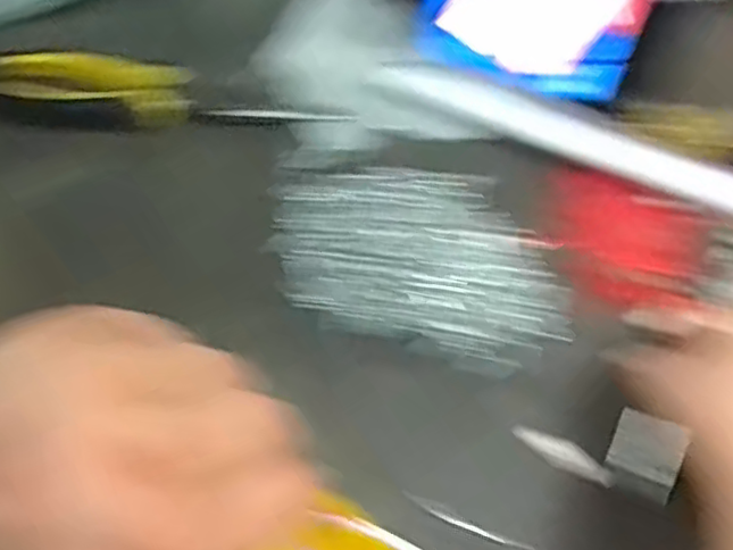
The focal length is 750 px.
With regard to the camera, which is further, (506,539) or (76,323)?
(506,539)

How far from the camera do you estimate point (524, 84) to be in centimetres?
43.5

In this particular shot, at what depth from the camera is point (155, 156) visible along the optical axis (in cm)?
40.4

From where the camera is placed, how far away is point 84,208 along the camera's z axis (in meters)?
0.431

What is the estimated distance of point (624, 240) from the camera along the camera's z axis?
383 millimetres

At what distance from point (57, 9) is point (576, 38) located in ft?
1.035

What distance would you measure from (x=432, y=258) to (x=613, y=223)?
0.099 meters

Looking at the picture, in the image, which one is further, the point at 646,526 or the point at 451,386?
the point at 451,386

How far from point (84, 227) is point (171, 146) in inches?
3.33

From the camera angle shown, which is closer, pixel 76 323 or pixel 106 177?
pixel 76 323

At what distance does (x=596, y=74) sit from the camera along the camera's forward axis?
1.381 ft

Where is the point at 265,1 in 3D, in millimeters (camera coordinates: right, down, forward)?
(-71, -191, 522)

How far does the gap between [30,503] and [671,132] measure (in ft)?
1.257

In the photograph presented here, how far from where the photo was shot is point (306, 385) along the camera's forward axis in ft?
1.099

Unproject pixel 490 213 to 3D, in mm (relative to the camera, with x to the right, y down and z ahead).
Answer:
(62, -31, 378)

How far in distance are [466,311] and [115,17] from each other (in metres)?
0.289

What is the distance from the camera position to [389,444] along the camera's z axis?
324mm

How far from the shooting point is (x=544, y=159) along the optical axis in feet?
1.337

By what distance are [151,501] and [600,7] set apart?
1.148ft

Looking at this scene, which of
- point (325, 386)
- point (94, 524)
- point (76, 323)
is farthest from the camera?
point (325, 386)

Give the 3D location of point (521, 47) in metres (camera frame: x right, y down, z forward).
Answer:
(0.089, -0.131, 0.433)

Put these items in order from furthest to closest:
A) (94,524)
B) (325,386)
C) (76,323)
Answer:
1. (325,386)
2. (76,323)
3. (94,524)

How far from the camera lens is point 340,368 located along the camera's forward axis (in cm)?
34.3
